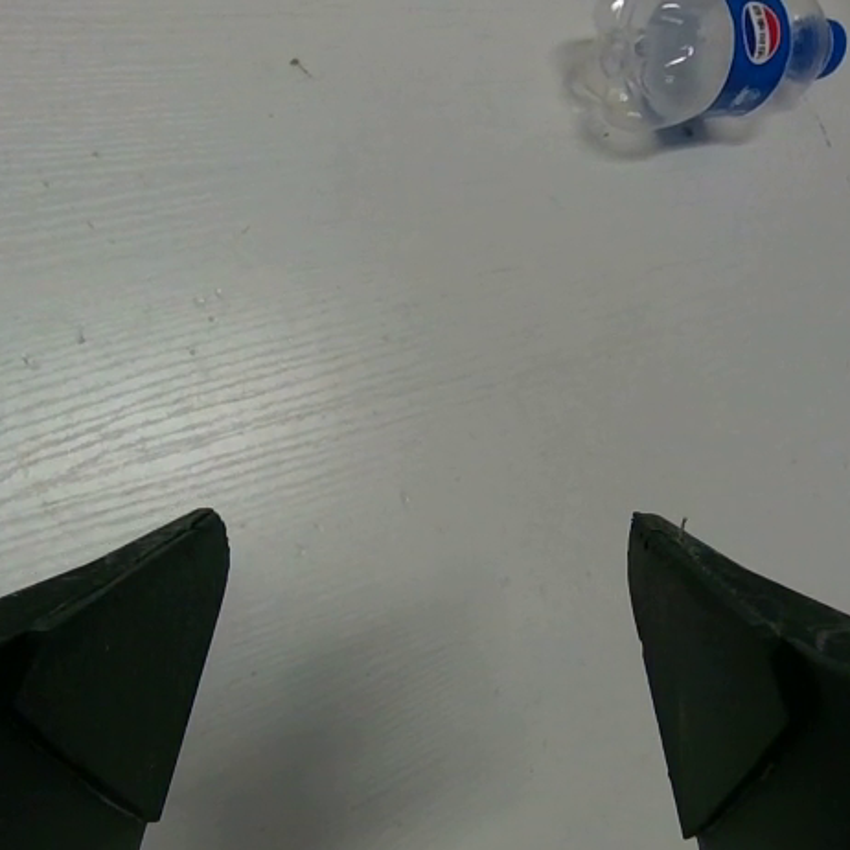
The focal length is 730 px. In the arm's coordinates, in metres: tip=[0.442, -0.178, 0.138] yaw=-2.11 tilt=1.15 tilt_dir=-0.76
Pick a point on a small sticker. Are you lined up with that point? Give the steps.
Small sticker: pixel (768, 35)
Spot straight below the gripper: (286, 562)
Error right in the image ≈ 0.192 m
Error up in the image ≈ 0.241 m
Image right, in the arm's axes = (cos(yaw), sin(yaw)) = (cos(-2.11), sin(-2.11)) = (-0.513, -0.858)
Image up, in the arm's axes = (-sin(yaw), cos(yaw)) = (0.858, -0.513)
Move = error right × image right + error up × image up = 0.192 × (-0.513, -0.858) + 0.241 × (0.858, -0.513) = (0.108, -0.288) m
New position = tip + move = (0.442, -0.178) + (0.108, -0.288) = (0.550, -0.466) m
Length of the move = √(0.108² + (-0.288)²) = 0.308 m
Lined up (within 0.02 m)? 0.308 ≥ 0.02, so no
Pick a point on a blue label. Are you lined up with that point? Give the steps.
Blue label: pixel (747, 83)
Spot straight below the gripper: (286, 562)
Error right in the image ≈ 0.189 m
Error up in the image ≈ 0.223 m
Image right, in the arm's axes = (cos(yaw), sin(yaw)) = (cos(-2.11), sin(-2.11)) = (-0.513, -0.858)
Image up, in the arm's axes = (-sin(yaw), cos(yaw)) = (0.858, -0.513)
Move = error right × image right + error up × image up = 0.189 × (-0.513, -0.858) + 0.223 × (0.858, -0.513) = (0.094, -0.277) m
New position = tip + move = (0.442, -0.178) + (0.094, -0.277) = (0.536, -0.455) m
Length of the move = √(0.094² + (-0.277)²) = 0.293 m
Lined up (within 0.02 m)? 0.293 ≥ 0.02, so no
